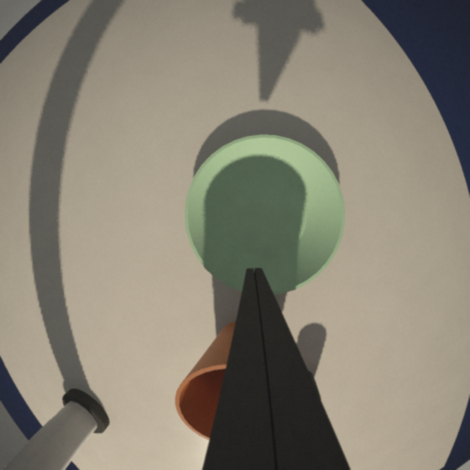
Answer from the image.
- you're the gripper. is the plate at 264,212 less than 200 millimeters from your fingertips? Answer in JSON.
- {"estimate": true}
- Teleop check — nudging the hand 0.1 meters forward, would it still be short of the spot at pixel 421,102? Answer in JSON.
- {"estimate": true}
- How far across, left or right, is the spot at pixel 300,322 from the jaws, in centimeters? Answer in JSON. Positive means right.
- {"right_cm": 5.7}
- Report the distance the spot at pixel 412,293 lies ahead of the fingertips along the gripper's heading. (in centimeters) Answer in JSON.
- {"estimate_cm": 4.3}
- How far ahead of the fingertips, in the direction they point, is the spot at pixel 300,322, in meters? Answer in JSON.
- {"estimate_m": 0.043}
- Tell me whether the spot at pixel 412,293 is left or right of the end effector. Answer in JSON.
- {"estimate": "right"}
